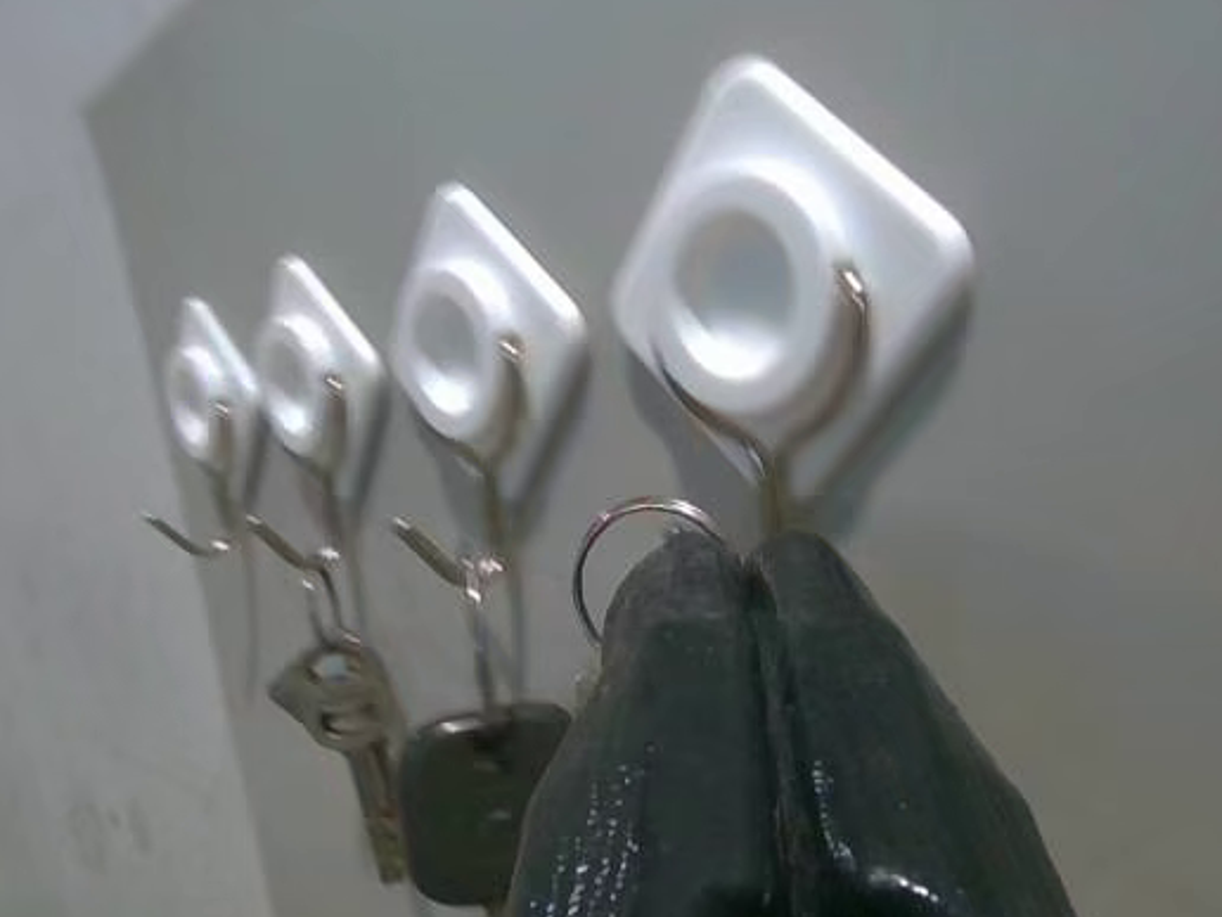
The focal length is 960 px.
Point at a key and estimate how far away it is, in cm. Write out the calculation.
Location: (477, 764)
Opposite edges: (430, 897), (497, 707)
Span in pixels = √((497 − 430)² + (897 − 707)²) = 201 px
Physical span ≈ 3.3 cm
Distance = focal length × physical span ÷ span in pixels = 960 × 3.3 ÷ 201 = 15.8 cm
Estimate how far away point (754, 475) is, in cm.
12.6
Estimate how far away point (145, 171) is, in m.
0.253
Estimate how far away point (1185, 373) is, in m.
0.091
